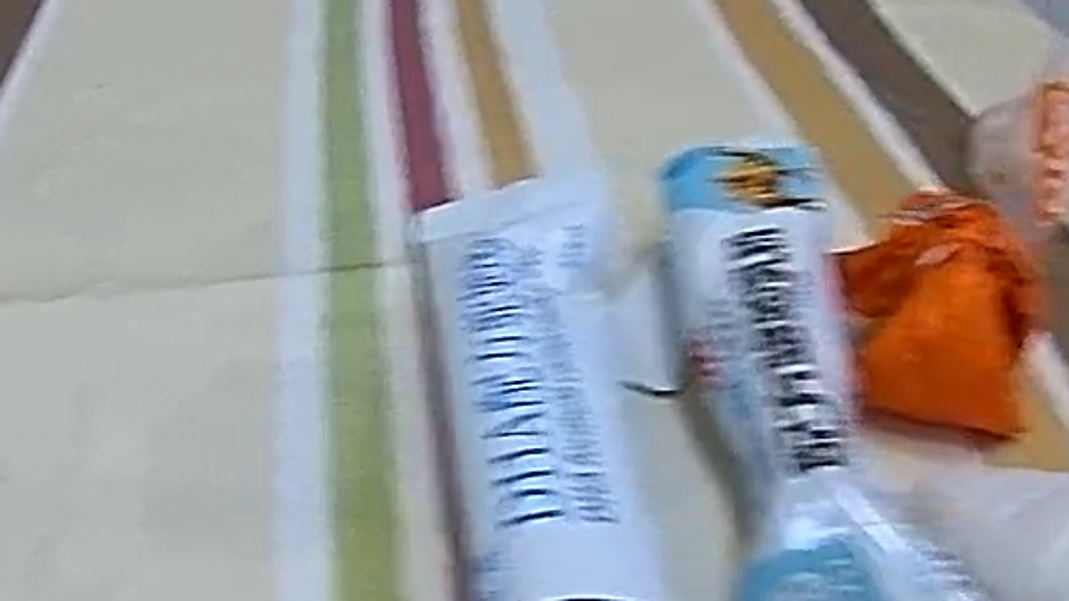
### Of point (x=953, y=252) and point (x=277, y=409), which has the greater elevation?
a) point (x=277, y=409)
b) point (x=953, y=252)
b) point (x=953, y=252)

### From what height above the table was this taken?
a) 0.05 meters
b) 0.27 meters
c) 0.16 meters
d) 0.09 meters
c) 0.16 meters

